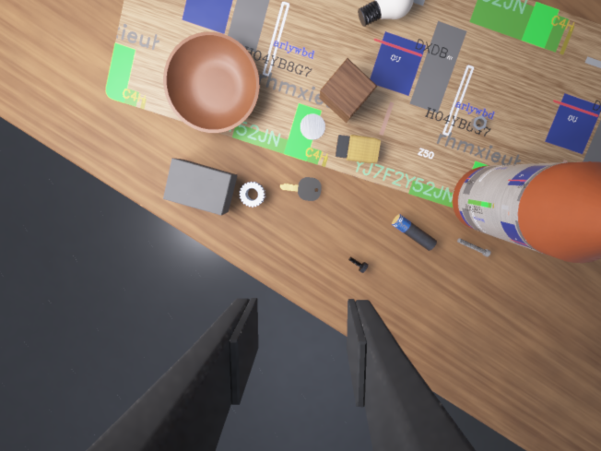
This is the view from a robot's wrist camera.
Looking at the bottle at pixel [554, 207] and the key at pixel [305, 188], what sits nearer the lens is the bottle.
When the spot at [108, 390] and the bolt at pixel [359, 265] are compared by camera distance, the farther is the spot at [108, 390].
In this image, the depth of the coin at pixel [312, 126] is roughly 34.8 centimetres.
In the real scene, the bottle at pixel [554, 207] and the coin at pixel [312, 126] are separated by 22.2 centimetres, point to point.
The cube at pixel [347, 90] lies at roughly 30.8 centimetres from the camera.
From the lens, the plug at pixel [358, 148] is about 33.8 centimetres away.
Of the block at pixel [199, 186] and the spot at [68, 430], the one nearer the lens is the block at pixel [199, 186].
